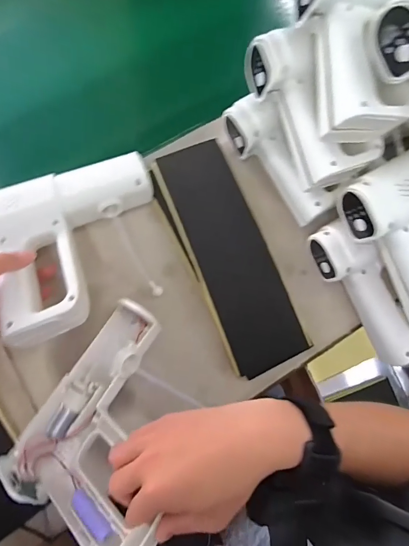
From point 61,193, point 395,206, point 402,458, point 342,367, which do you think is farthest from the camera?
point 342,367

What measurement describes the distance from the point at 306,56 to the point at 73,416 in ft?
1.514

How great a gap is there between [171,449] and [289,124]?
356mm

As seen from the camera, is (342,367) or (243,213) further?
(342,367)

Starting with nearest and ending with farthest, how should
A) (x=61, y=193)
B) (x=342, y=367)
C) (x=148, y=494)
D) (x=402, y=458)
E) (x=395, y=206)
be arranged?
1. (x=148, y=494)
2. (x=402, y=458)
3. (x=395, y=206)
4. (x=61, y=193)
5. (x=342, y=367)

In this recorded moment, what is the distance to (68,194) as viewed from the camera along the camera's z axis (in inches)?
16.22

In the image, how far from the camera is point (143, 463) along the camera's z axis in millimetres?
273

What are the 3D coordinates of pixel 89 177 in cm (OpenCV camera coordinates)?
(-13.8, -11.5, 42.2)

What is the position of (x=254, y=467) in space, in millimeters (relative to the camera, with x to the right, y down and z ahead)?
(37, 144, 267)

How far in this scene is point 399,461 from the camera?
32.3 centimetres

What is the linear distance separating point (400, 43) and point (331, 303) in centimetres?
28.4

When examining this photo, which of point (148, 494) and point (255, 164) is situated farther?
point (255, 164)

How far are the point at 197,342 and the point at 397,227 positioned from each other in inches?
10.19

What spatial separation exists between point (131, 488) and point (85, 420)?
0.412ft

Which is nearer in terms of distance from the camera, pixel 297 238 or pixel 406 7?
pixel 406 7

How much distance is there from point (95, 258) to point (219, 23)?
0.506 metres

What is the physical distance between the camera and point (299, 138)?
1.314 ft

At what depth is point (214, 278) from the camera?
0.456m

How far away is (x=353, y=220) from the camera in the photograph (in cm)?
38.8

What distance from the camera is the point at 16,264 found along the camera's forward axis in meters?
0.371

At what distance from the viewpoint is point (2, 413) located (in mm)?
407

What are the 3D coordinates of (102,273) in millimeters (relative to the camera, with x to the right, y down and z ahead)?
(-130, 0, 450)

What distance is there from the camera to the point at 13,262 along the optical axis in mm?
369
